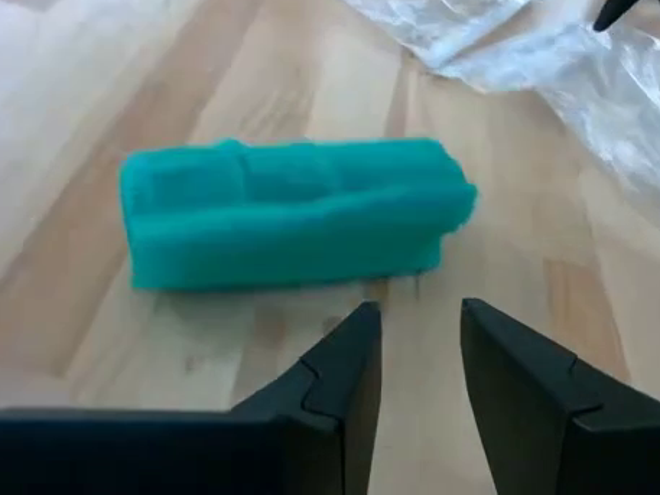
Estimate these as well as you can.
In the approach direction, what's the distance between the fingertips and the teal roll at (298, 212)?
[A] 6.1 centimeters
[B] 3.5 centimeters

[B]

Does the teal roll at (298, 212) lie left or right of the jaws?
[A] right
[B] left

[B]

